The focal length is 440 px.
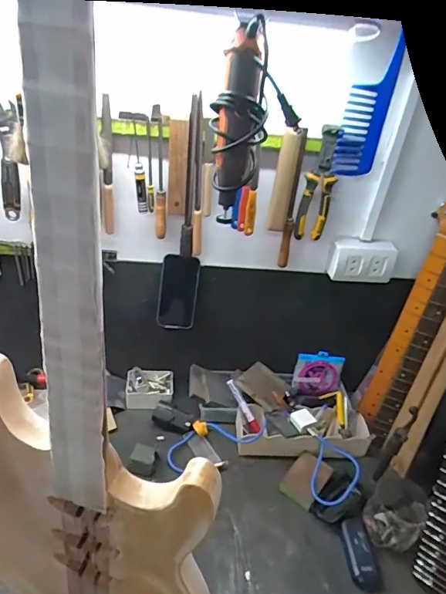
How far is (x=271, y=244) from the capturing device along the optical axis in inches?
33.66

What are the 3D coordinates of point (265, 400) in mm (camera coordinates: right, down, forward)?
(92, 222, 940)

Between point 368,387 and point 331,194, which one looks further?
point 368,387

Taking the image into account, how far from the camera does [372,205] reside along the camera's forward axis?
835 mm

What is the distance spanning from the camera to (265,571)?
720 mm

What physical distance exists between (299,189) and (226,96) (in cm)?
27.2

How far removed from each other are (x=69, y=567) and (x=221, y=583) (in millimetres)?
276

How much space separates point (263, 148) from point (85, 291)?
494 mm

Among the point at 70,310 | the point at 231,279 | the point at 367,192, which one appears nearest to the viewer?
the point at 70,310

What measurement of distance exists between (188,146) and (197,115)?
1.92 inches

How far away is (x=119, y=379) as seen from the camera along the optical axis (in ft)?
3.321

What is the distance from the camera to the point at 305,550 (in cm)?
76.7

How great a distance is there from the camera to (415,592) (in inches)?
28.72

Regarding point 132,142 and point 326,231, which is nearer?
point 132,142

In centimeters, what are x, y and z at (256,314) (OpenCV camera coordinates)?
(7.5, 3.9, 98.0)

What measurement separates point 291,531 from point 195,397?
31.8 cm

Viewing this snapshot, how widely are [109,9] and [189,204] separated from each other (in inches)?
13.55

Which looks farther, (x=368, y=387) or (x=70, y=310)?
(x=368, y=387)

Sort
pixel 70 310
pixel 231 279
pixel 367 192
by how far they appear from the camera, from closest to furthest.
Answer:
pixel 70 310 → pixel 367 192 → pixel 231 279

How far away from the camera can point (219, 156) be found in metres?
0.584

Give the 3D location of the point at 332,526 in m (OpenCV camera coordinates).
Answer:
(0.198, 0.416, 0.794)

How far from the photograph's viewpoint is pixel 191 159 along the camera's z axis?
0.737 meters

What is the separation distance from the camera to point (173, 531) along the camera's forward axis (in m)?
0.452
